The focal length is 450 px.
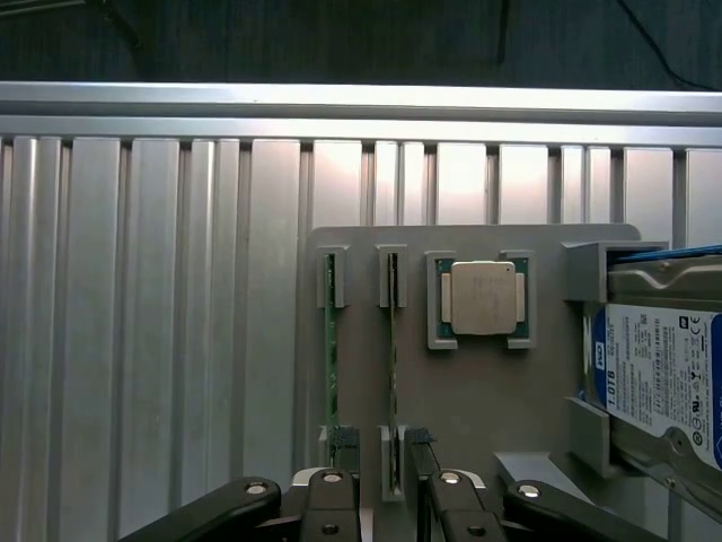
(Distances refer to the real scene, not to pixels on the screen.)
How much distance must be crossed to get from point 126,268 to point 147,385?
0.08 meters

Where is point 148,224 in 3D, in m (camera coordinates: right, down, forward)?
(-0.138, -0.034, 0.287)

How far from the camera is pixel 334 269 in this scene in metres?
0.26

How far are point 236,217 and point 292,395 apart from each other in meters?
0.12

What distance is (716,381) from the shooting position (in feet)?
0.54

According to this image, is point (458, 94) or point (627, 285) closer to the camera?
point (627, 285)

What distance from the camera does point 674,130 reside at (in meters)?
0.28

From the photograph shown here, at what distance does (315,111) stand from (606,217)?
0.20 meters

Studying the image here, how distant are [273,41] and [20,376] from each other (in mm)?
1100

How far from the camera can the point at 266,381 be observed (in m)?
0.28

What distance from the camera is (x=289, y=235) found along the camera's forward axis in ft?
0.94

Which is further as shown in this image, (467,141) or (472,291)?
(467,141)

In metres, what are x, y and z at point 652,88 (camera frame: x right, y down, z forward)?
(0.771, -0.494, 1.157)

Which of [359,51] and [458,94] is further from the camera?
[359,51]

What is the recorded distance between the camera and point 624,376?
223mm

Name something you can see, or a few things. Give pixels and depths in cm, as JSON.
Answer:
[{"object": "ram", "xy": [392, 328], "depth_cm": 26.0}, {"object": "processor", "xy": [484, 297], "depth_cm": 26.0}]

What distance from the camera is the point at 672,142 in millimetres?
282

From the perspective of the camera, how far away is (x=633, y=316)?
21.5cm
